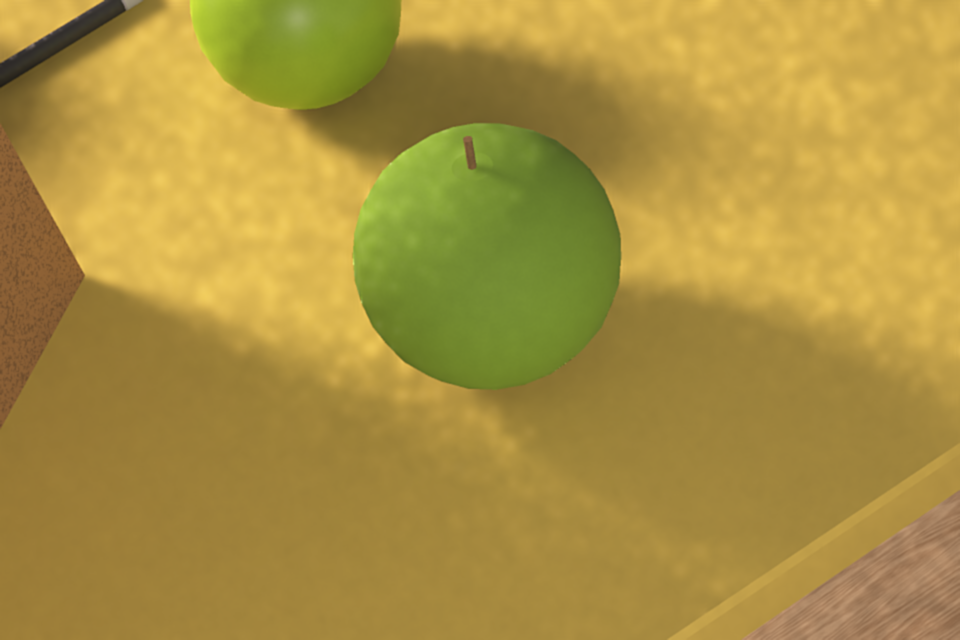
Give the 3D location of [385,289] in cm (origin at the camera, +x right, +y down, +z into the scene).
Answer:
(-2.6, -0.8, 33.2)

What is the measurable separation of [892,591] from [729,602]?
0.983 meters

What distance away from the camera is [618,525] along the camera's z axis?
33.7 cm

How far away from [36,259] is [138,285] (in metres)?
0.036

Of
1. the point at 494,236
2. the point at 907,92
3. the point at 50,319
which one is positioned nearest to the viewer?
the point at 494,236

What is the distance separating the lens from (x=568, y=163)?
1.110 feet

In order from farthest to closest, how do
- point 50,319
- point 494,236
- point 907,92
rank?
point 907,92, point 50,319, point 494,236

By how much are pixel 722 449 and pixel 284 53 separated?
0.204 m

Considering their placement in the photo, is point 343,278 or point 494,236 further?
point 343,278

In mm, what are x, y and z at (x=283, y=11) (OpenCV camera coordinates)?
(-68, -107, 414)

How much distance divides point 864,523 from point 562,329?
10.0 cm

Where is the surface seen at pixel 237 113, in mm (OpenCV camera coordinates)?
(-95, -81, 472)

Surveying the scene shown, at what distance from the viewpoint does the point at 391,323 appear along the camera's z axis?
337mm

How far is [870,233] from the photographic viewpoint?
1.295 feet

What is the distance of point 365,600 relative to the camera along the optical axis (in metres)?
0.332

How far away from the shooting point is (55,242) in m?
0.405

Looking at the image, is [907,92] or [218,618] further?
[907,92]

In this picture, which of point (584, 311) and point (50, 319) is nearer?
point (584, 311)

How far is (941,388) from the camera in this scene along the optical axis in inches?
13.92

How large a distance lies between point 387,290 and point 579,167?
0.065 metres

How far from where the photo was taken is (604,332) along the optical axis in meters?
0.381

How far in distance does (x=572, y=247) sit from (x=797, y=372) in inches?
3.46

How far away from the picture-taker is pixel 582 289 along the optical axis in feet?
1.082
